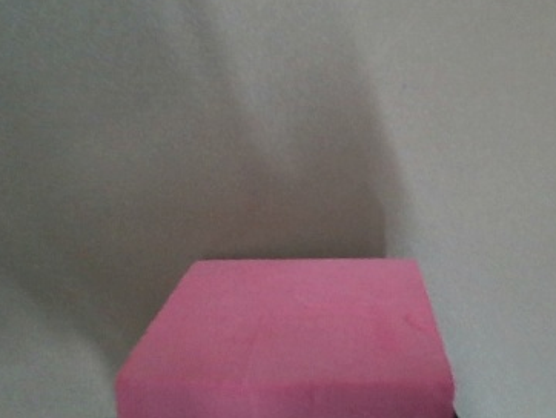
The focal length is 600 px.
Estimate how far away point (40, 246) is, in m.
0.15
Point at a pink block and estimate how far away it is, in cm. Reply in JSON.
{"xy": [283, 391], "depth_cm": 10.4}
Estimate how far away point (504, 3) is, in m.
0.16
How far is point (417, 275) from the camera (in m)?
0.15
